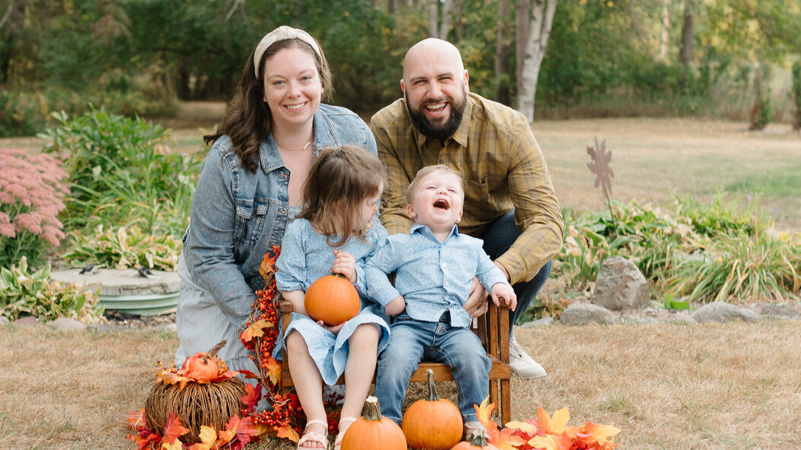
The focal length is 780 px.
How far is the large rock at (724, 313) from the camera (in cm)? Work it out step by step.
Edge pixels: (691, 315), (757, 315)
Physical size ≈ 38.2 cm
Size in the image = 757 - 691 = 66 px
Depth = focal length * physical size / size in the image = 780 * 38.2 / 66 = 451.5 cm
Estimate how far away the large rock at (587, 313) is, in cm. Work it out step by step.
Edge pixels: (560, 317), (615, 317)
Physical size ≈ 31.6 cm
Size in the image = 615 - 560 = 55 px
Depth = focal length * physical size / size in the image = 780 * 31.6 / 55 = 448.1 cm
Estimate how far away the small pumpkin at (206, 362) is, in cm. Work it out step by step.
Edge pixels: (179, 375), (226, 341)
Physical size ≈ 20.4 cm
Size in the image = sqrt((226 - 179)^2 + (375 - 341)^2) = 58 px
Depth = focal length * physical size / size in the image = 780 * 20.4 / 58 = 274.3 cm
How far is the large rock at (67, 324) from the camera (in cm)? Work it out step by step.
Edge pixels: (49, 322), (86, 327)
Physical size ≈ 21.1 cm
Size in the image = sqrt((86 - 49)^2 + (327 - 322)^2) = 37 px
Depth = focal length * physical size / size in the image = 780 * 21.1 / 37 = 444.8 cm
